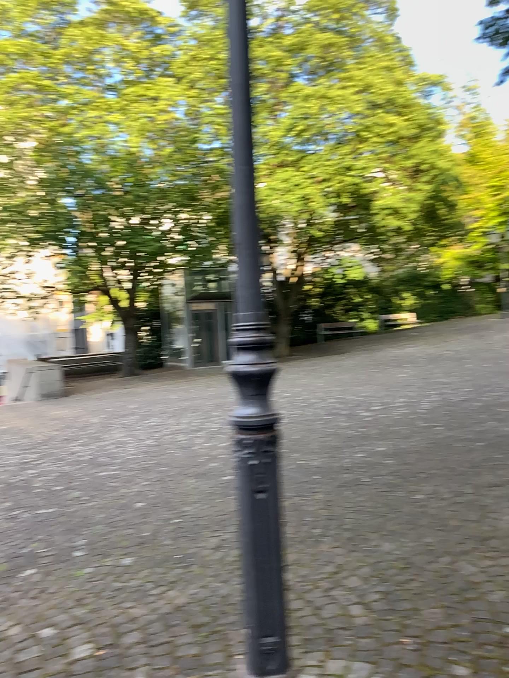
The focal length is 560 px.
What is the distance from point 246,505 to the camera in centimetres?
423

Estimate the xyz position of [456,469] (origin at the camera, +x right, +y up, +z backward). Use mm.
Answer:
(1572, -1066, -4371)

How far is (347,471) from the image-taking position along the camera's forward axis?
464 centimetres

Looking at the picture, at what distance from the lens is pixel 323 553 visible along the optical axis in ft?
10.5

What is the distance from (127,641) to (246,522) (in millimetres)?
1423

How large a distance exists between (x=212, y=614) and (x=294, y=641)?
48cm

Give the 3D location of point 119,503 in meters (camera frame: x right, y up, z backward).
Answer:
(-1.07, -1.37, -4.48)

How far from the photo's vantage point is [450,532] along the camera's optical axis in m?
3.30

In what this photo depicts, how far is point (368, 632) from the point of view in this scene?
7.75 ft

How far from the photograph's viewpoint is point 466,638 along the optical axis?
225cm

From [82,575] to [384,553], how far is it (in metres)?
1.75

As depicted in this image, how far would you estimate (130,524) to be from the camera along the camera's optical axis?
4000mm

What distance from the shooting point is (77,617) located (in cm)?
282

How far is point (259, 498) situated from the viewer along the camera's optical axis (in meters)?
4.42

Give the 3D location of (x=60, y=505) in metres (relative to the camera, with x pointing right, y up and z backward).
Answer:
(-1.54, -1.40, -4.52)
